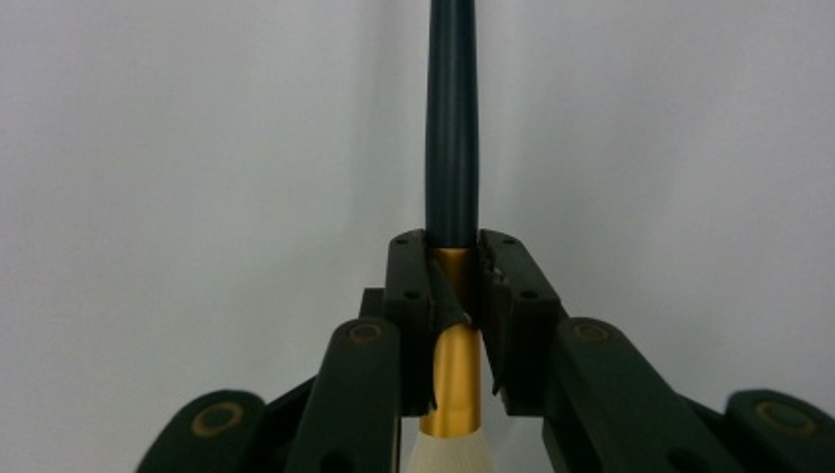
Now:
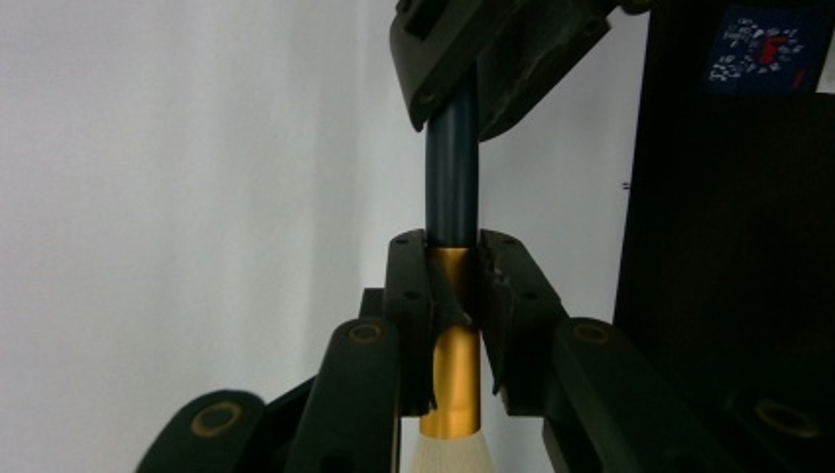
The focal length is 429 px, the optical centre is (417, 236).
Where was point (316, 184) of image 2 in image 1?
[756, 61]
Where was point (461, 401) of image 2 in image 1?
moved
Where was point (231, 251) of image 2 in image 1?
[632, 107]
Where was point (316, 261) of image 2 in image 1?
[716, 152]
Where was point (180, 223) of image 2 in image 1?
[592, 54]
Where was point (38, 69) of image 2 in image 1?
out of view
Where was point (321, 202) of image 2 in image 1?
[753, 84]
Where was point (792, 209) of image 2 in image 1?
out of view
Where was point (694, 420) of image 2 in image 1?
on the gripper
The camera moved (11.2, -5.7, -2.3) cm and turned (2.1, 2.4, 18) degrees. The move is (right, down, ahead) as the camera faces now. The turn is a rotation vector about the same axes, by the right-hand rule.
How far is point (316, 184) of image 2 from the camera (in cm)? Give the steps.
Match in image 1: (756, 61)
Lens distortion: small
Without the rotation = (756, 61) rotated by (-2.1, -2.4, -18) degrees = (658, -5)
Disparity in x = 658 − 316 = 342 px
Pixels from centre = 658 − 417 = 241 px
Depth = (focal length × move right − pixels from centre × move ahead) / disparity = (429 × 11.2 − 241 × (-2.3)) / 342 = (4804.8 − (-554.3)) / 342 = 5359.1 / 342 = 15.7 cm
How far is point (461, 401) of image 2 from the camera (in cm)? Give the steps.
Match in image 1: it moved, so can't triangulate
Depth ≈ 9.2 cm
